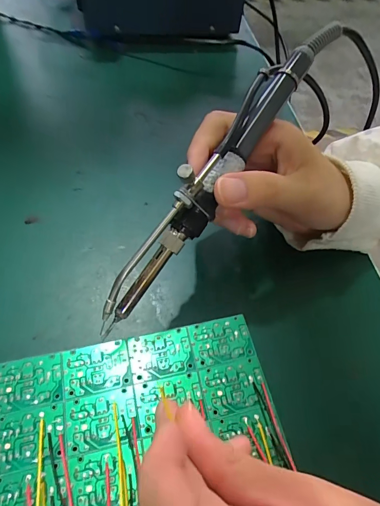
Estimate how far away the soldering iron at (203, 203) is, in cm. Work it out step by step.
Edges: (314, 33), (101, 339)
Real size across the view ≈ 19.1 cm
Size in the image = √((314 − 101)² + (339 − 33)²) = 373 px
Focal length ≈ 350 px
Distance from the camera = focal length × real size / size in the image = 350 × 19.1 / 373 = 17.9 cm
